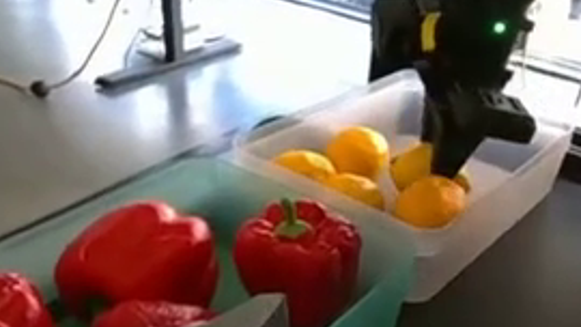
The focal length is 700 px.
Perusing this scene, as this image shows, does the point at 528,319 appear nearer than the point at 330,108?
Yes

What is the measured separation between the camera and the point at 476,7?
48.5cm

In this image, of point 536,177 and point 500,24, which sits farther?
point 536,177

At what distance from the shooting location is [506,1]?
0.476 metres

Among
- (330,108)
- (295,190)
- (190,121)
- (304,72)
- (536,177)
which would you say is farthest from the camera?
(304,72)

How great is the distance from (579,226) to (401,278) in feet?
0.771

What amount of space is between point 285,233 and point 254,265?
2.5cm

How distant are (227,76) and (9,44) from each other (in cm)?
94.2

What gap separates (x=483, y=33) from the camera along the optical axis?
49.0 cm

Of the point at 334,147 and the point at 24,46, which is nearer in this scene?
the point at 334,147

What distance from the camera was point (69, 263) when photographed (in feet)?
1.368

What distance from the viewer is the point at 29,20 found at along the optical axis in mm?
3699

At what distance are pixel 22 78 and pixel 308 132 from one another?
8.802 ft

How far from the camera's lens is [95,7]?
3.973 meters

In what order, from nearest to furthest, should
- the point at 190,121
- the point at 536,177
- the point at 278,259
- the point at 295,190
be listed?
1. the point at 278,259
2. the point at 295,190
3. the point at 536,177
4. the point at 190,121

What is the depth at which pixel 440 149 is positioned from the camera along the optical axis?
0.517 metres

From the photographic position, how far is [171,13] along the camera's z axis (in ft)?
11.064

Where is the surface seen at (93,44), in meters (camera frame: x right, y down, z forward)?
(-0.847, -0.527, 3.452)

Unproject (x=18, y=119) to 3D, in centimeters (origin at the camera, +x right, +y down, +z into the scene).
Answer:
(-92.3, -14.6, 273.8)

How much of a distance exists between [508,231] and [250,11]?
12.054 ft

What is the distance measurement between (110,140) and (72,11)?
5.021ft

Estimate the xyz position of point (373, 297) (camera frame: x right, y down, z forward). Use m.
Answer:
(0.046, 0.074, 0.380)

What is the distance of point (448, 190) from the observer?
0.490 m
